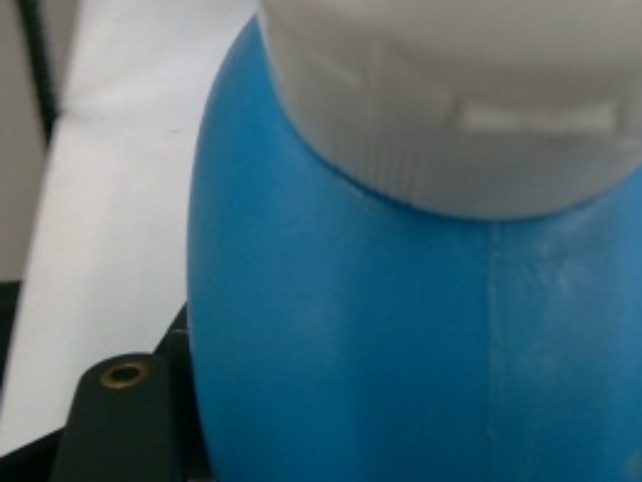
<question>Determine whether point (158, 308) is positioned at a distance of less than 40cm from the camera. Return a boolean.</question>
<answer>true</answer>
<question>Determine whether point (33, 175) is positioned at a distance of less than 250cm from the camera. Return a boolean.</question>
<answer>true</answer>
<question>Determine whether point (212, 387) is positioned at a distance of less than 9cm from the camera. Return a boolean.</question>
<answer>true</answer>
